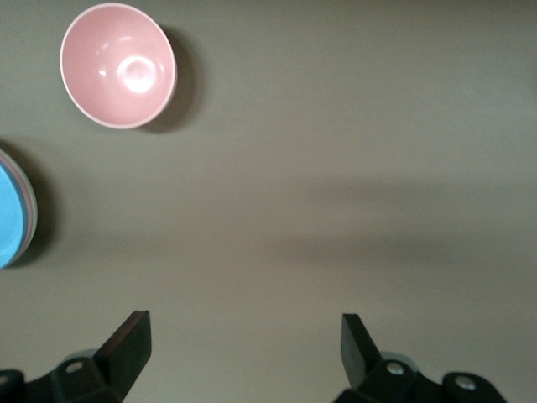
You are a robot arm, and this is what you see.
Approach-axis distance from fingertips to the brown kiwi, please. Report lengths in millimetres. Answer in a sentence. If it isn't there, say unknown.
unknown

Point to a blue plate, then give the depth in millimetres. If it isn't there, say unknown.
column 9, row 214, 444 mm

